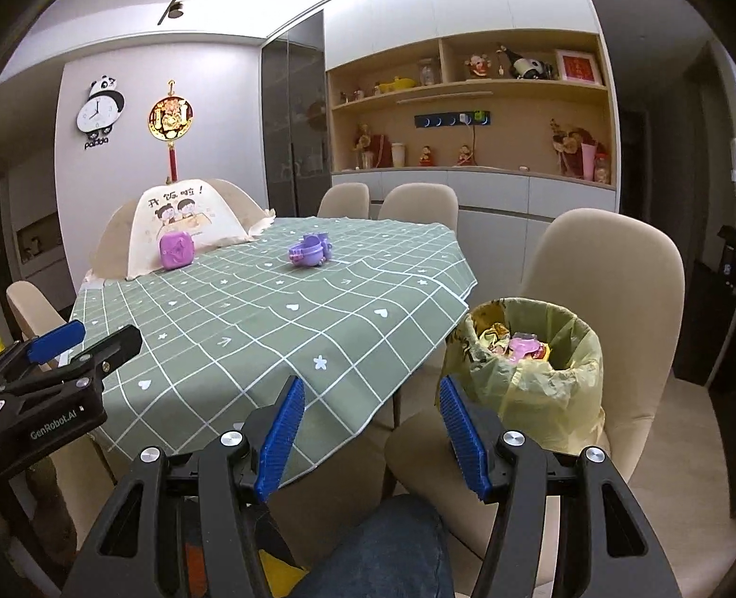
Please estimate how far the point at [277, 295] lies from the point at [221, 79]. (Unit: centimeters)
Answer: 250.4 centimeters.
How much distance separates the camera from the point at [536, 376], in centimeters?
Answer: 27.7 centimeters.
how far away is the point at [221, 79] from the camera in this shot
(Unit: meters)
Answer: 1.695 meters.
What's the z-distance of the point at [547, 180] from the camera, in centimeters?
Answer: 104.4 centimeters.
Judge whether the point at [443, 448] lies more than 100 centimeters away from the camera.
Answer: No.
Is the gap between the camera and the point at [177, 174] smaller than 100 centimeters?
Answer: No.
